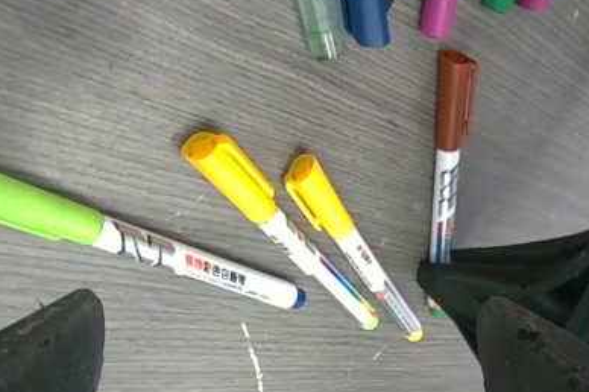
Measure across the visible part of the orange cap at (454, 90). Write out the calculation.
Real span ≈ 4.1 cm
Endpoints: (448, 151), (459, 53)
Apparent span = √((459 - 448)² + (151 - 53)²) = 99 px
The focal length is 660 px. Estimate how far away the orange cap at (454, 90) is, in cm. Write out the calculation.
Distance = focal length × real span / apparent span = 660 × 4.1 / 99 = 27.3 cm
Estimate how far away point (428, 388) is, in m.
0.387
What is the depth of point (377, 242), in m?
0.291
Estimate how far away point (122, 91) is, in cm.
18.8
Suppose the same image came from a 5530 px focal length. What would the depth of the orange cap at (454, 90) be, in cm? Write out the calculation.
Distance = focal length × real span / apparent span = 5530 × 4.1 / 99 = 229.0 cm
